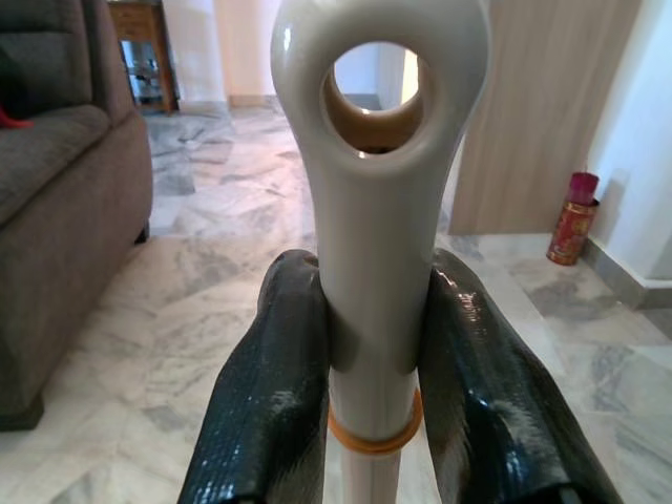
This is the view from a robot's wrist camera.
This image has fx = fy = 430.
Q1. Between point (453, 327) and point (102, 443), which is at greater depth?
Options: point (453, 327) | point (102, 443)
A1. point (102, 443)

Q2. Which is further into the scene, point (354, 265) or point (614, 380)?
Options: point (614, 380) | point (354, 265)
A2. point (614, 380)

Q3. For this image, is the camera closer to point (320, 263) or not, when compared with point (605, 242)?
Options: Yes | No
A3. Yes

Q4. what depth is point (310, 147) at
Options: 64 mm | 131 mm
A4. 64 mm

